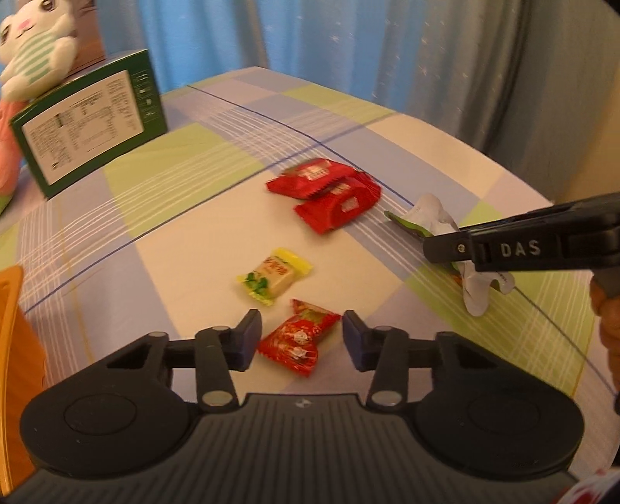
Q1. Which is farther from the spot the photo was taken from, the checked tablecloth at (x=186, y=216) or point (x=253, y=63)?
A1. It's point (x=253, y=63).

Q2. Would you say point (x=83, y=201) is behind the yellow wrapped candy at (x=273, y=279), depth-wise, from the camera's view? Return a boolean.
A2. True

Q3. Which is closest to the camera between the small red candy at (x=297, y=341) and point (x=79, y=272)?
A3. The closer one is the small red candy at (x=297, y=341).

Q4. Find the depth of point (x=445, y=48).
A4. 721 millimeters, roughly.

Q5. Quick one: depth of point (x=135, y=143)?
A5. 328 millimeters from the camera.

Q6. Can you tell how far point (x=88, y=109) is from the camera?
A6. The camera is 252 millimeters from point (x=88, y=109).

